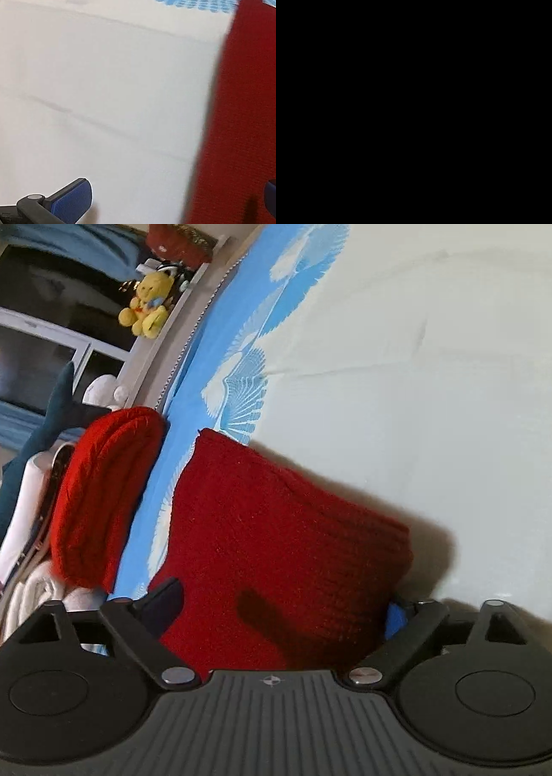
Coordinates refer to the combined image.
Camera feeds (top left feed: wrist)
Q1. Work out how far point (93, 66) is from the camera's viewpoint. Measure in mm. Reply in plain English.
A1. The camera is separated from point (93, 66) by 279 mm.

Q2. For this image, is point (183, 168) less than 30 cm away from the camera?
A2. yes

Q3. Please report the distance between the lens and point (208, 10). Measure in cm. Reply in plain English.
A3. Point (208, 10) sits 32 cm from the camera.

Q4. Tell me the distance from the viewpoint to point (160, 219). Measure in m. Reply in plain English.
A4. The depth of point (160, 219) is 0.20 m.

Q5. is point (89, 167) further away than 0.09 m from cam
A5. yes

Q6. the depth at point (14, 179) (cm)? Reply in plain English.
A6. The depth of point (14, 179) is 22 cm.

